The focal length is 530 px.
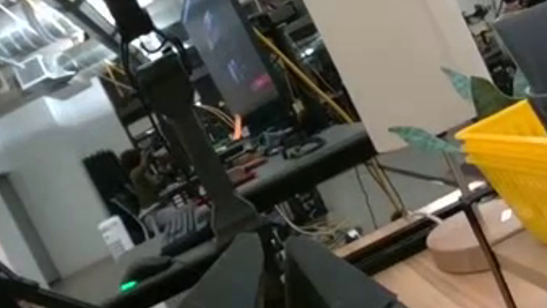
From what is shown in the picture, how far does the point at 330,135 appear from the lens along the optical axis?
1337mm

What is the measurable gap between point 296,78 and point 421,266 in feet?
2.82

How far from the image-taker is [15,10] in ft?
14.93

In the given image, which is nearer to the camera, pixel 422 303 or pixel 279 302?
pixel 422 303

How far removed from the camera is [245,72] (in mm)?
1291

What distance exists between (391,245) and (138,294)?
0.57m

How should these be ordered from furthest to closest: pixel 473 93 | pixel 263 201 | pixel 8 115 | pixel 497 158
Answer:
pixel 8 115
pixel 263 201
pixel 473 93
pixel 497 158

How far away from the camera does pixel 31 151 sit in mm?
5192

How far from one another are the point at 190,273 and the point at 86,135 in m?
4.60

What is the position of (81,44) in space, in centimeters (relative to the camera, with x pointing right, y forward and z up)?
(-193.6, 519.3, 110.4)

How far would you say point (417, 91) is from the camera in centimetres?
59.8

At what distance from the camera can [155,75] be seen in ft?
2.49

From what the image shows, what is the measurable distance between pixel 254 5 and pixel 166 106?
0.76 meters

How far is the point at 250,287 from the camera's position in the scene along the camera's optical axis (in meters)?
0.08

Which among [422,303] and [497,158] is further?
[422,303]

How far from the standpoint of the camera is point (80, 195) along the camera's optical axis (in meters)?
5.26

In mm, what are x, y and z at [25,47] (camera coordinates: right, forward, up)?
(-2322, 4755, 993)

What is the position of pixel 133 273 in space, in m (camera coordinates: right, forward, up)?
(-0.305, 1.121, -0.259)

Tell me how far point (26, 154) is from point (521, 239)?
18.189 feet

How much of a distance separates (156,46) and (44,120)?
4.98 m

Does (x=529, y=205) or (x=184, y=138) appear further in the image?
(x=184, y=138)

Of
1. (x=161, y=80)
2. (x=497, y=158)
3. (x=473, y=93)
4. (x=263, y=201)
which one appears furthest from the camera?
(x=263, y=201)

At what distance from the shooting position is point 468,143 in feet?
0.99
